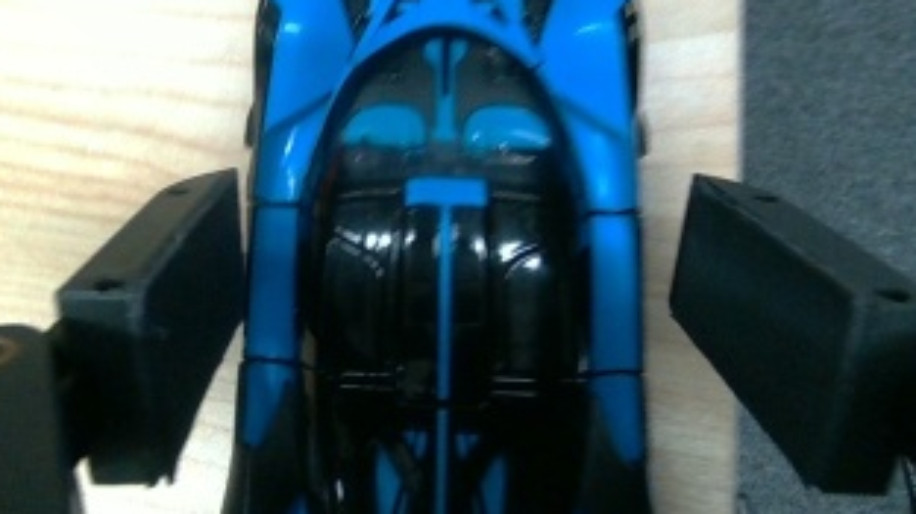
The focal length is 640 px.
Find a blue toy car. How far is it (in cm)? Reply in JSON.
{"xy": [441, 400], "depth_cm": 8.0}
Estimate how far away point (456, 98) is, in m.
0.090
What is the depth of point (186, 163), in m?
0.132
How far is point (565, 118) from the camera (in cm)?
8.8
